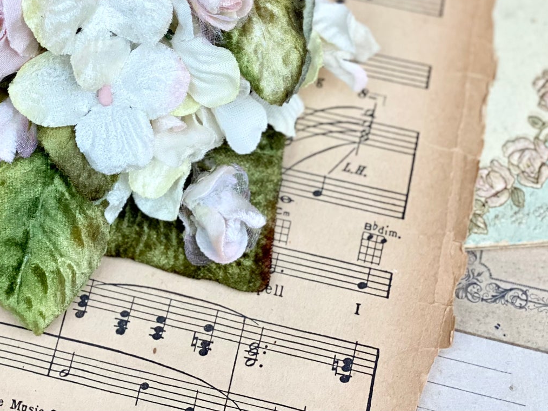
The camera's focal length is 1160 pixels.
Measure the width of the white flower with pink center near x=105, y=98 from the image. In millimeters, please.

Around 44 millimeters, I'd say.

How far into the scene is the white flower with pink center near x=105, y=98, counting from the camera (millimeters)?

Its depth is about 291 millimeters.

